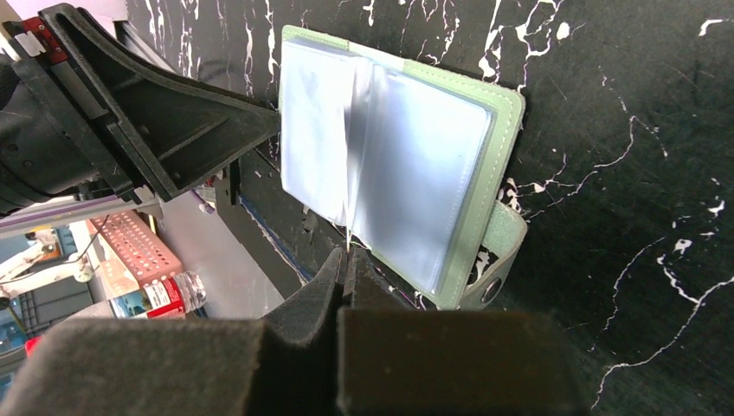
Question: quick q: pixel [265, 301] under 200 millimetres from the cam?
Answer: no

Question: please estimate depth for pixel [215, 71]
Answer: 335 millimetres

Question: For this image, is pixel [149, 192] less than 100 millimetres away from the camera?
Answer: no

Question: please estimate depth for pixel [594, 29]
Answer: 110 millimetres

